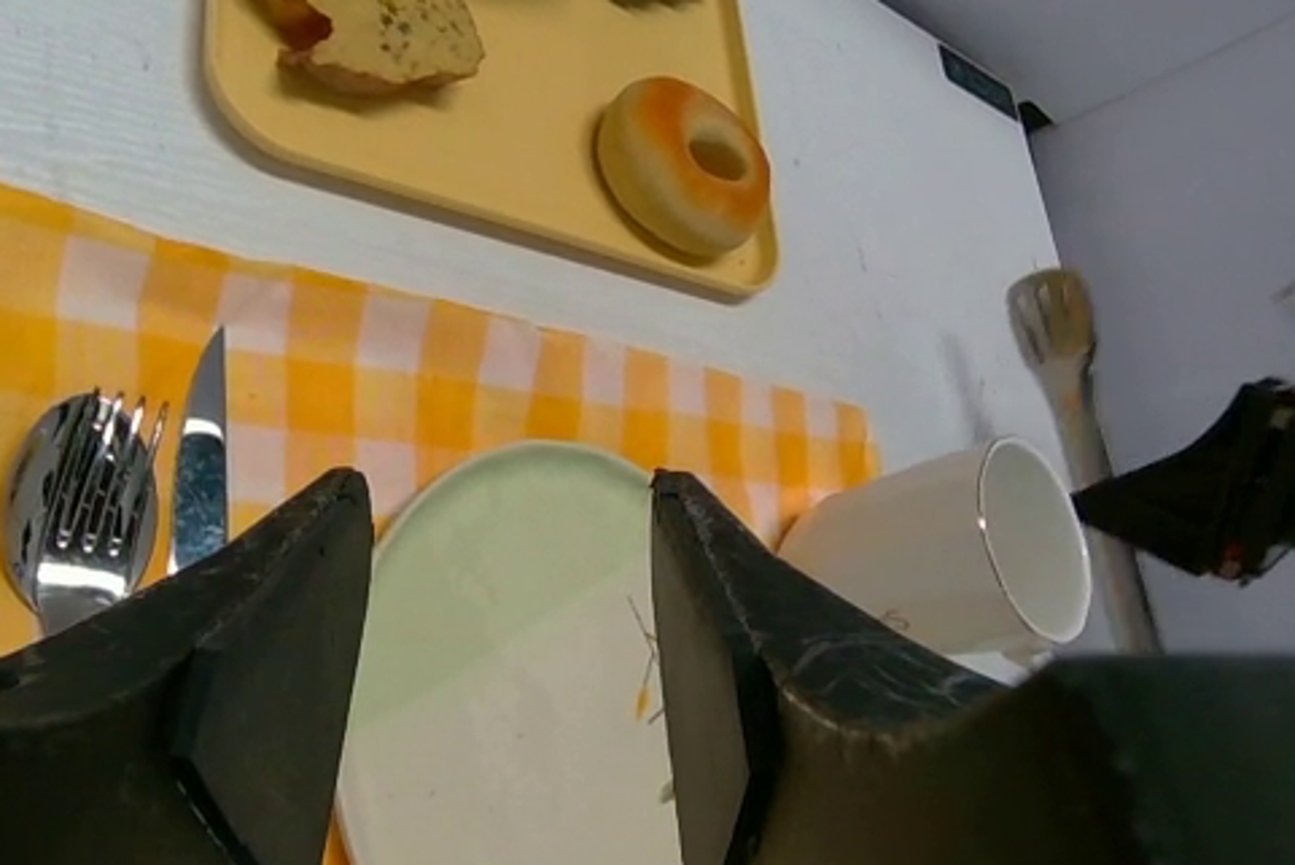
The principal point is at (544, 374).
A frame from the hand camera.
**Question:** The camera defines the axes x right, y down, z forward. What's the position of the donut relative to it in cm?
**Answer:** 6.2, -9.6, 48.0

